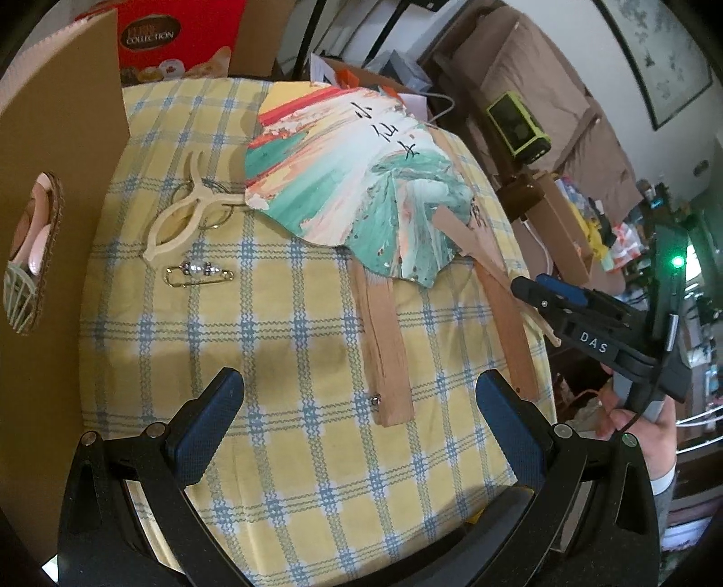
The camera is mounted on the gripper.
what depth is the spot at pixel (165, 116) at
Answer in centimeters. 15 cm
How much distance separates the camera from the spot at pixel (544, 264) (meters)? 0.67 m
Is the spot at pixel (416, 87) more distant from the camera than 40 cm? yes
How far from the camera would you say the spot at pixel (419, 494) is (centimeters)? 14 cm
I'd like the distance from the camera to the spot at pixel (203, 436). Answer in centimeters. 7 cm
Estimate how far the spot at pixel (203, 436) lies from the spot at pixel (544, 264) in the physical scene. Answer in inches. 33 in
